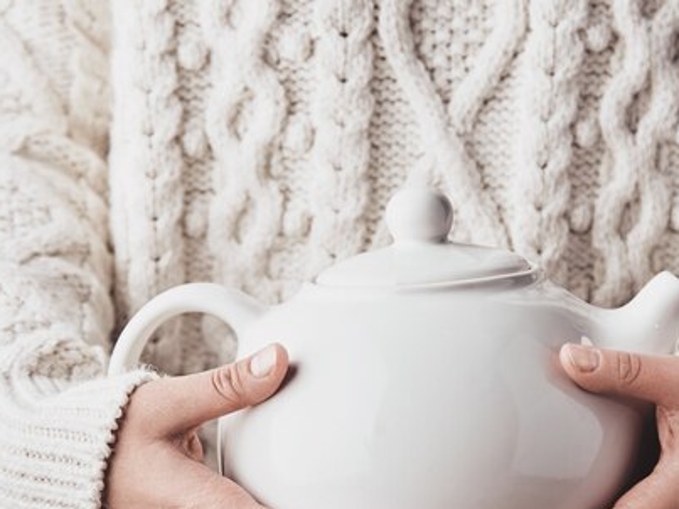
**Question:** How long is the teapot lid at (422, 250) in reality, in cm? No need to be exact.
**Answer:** 9

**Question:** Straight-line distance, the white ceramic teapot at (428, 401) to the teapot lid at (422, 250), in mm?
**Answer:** 81

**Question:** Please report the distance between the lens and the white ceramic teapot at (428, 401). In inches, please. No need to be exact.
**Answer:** 27

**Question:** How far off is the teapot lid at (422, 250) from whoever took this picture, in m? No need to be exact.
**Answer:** 0.74

